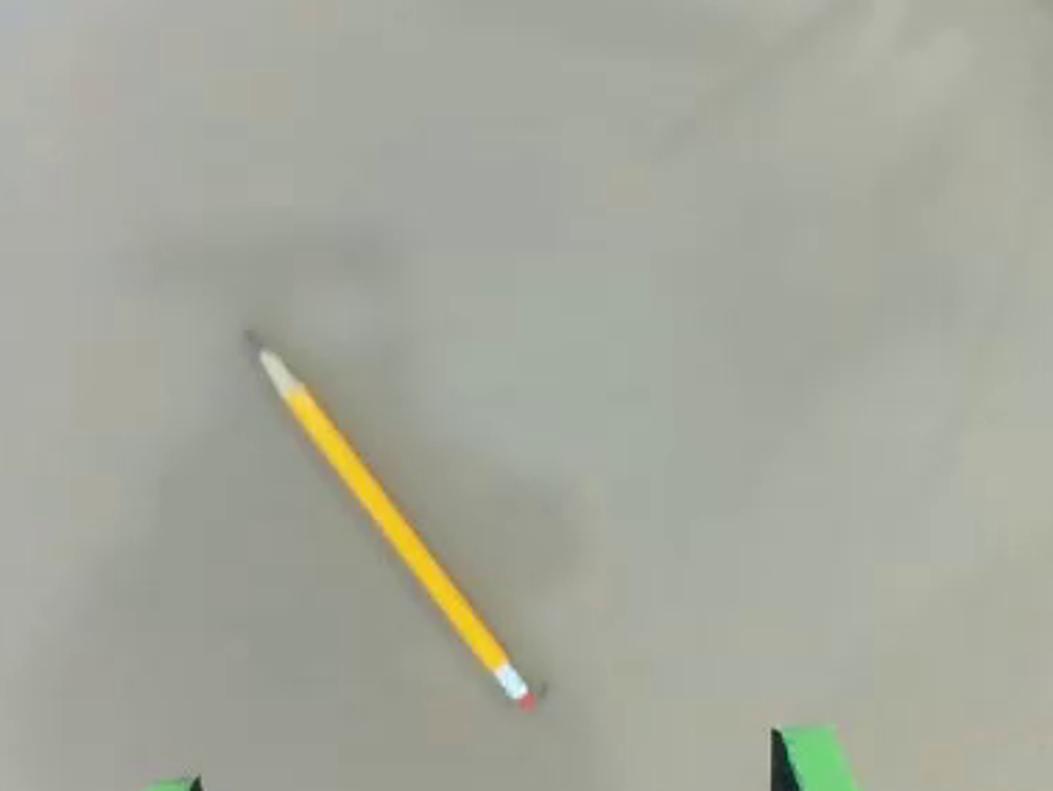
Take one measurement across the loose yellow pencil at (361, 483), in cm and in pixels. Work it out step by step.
Physical size ≈ 16.2 cm
Opposite edges: (251, 337), (530, 707)
Size in pixels = sqrt((530 - 251)^2 + (707 - 337)^2) = 463 px
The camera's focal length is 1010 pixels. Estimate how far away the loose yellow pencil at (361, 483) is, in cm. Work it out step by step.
Distance = focal length * physical size / size in pixels = 1010 * 16.2 / 463 = 35.3 cm
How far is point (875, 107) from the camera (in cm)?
33.9
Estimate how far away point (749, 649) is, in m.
0.363
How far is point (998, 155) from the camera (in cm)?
34.5
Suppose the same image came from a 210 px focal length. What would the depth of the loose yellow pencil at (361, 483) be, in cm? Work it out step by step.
Distance = focal length * physical size / size in pixels = 210 * 16.2 / 463 = 7.3 cm
